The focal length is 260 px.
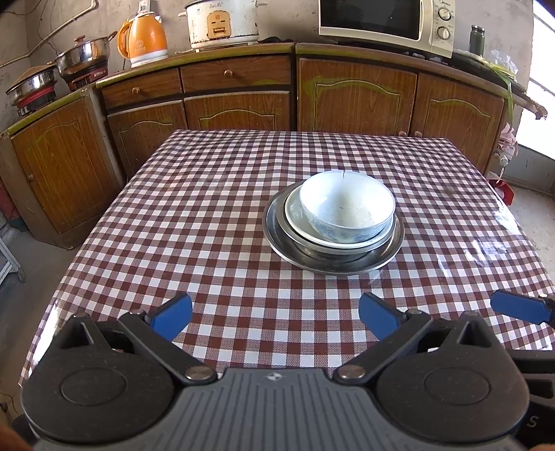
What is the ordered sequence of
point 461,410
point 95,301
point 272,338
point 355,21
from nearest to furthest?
point 461,410
point 272,338
point 95,301
point 355,21

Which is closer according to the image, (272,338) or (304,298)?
(272,338)

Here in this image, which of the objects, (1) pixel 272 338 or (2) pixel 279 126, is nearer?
(1) pixel 272 338

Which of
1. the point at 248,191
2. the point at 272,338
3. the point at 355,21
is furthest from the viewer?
the point at 355,21

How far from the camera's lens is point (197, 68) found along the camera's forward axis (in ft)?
2.193

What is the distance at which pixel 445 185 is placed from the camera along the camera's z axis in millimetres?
486

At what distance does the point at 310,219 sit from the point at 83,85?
1184 millimetres

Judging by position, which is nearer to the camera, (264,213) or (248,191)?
(264,213)

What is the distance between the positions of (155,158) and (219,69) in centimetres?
35.7

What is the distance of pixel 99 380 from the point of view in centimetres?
4.7

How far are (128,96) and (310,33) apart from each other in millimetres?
816

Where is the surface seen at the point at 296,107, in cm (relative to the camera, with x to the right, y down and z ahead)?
(6.3, -40.8, 74.5)

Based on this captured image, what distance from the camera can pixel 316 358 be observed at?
25.4 cm

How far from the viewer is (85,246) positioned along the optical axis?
36.9cm

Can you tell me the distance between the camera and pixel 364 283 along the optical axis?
321 mm

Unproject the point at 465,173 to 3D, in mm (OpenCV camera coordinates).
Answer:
(479, -160, 515)

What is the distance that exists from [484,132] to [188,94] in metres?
1.032

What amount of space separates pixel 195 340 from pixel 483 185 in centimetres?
68.3

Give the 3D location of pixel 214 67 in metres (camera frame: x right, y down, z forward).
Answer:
(-0.191, -0.524, 0.667)

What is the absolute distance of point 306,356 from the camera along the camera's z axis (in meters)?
0.257

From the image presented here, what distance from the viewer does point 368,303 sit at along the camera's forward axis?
131 millimetres

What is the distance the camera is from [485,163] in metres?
0.708

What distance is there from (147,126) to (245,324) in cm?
85.8
